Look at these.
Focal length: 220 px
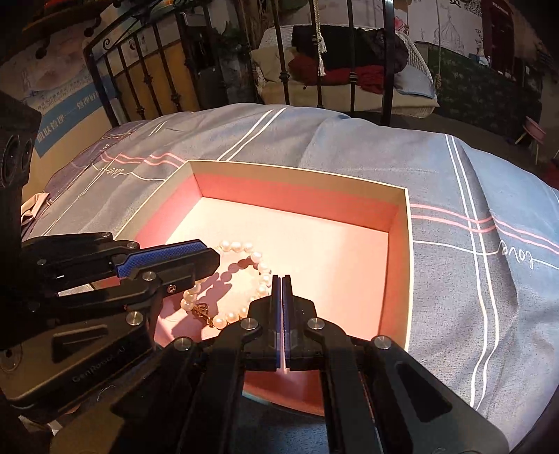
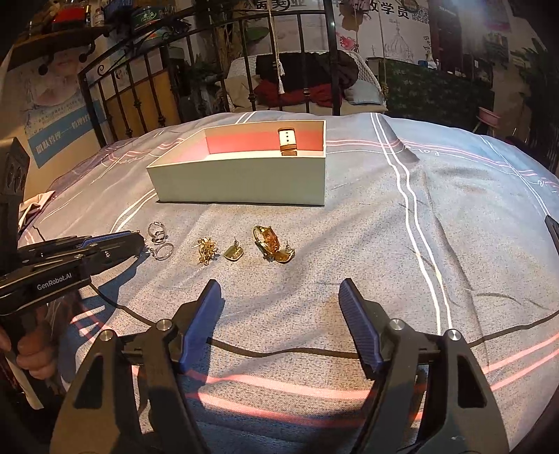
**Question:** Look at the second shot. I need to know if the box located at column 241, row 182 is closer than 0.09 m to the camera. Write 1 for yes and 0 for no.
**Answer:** 0

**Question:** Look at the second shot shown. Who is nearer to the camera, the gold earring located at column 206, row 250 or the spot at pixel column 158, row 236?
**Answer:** The gold earring located at column 206, row 250

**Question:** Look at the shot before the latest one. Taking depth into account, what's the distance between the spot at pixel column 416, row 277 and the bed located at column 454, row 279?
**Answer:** 0.037 m

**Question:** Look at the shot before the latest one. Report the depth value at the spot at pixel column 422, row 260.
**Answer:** 0.142 m

